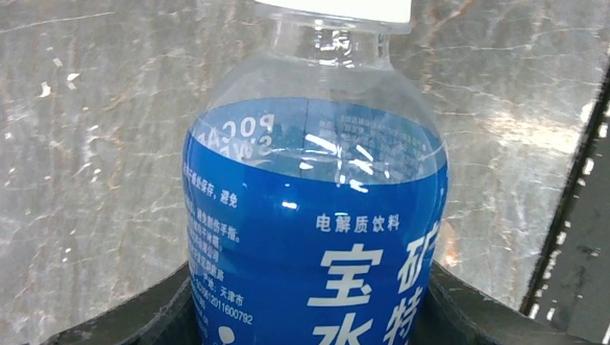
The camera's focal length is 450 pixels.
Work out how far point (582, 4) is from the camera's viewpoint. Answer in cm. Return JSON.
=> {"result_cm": 24.5}
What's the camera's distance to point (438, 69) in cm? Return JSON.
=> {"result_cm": 26.3}
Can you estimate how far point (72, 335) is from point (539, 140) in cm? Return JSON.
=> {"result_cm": 24.3}
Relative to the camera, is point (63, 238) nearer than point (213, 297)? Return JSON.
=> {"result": false}
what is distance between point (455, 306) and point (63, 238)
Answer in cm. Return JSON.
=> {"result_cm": 31.1}
